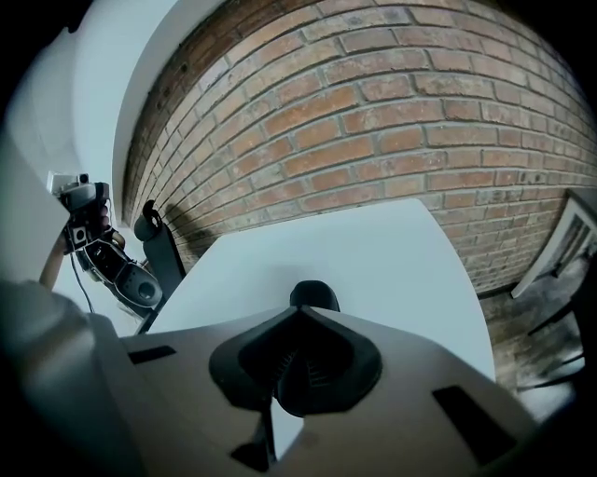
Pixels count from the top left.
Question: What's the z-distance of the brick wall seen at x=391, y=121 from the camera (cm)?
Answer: 22.3 cm

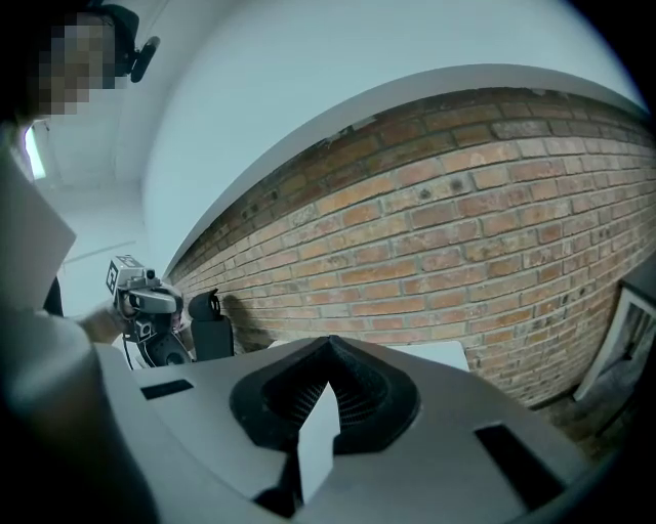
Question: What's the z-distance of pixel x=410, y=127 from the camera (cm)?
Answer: 29.9 cm

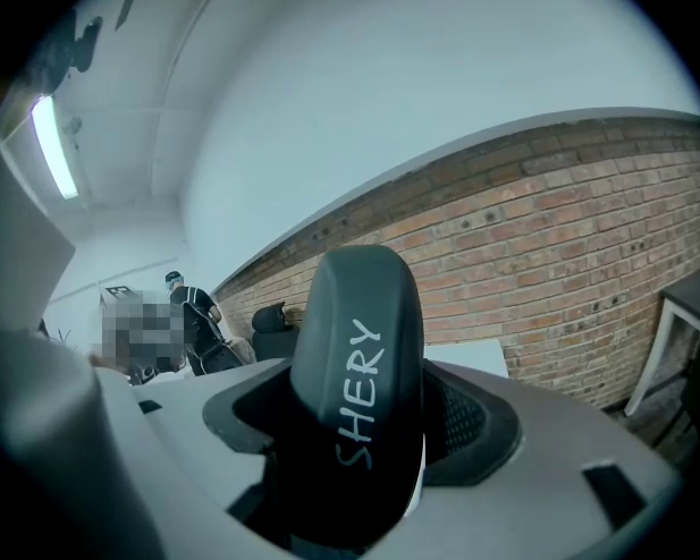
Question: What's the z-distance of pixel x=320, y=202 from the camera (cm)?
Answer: 60.7 cm

